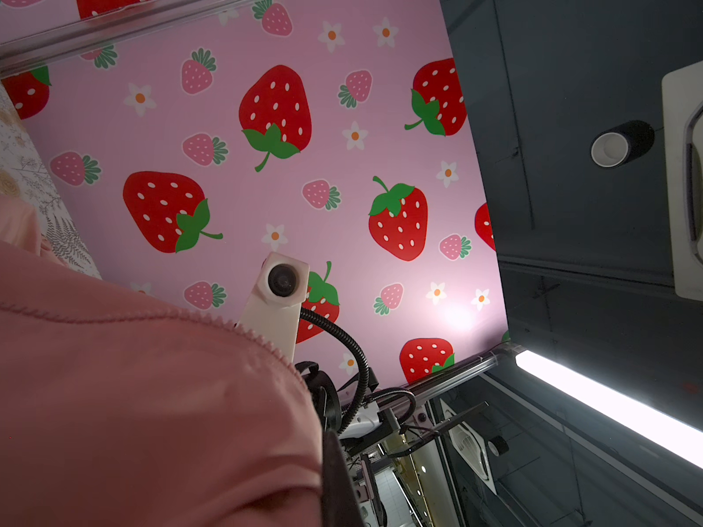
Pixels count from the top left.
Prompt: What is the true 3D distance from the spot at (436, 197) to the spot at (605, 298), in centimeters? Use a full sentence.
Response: Taking depth into account, the spot at (436, 197) and the spot at (605, 298) are 224.3 centimeters apart.

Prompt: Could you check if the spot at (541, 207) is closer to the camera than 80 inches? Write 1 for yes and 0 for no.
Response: 0

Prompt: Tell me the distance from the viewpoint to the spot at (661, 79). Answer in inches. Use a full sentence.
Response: In camera coordinates, the spot at (661, 79) has a depth of 67.5 inches.

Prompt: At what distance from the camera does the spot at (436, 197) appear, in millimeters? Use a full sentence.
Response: Along the camera's viewing axis, the spot at (436, 197) is 797 millimeters out.

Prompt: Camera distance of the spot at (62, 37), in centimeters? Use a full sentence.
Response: The spot at (62, 37) sits 52.6 centimeters from the camera.

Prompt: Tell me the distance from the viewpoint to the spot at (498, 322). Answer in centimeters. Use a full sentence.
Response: The spot at (498, 322) is at a depth of 90.8 centimeters.

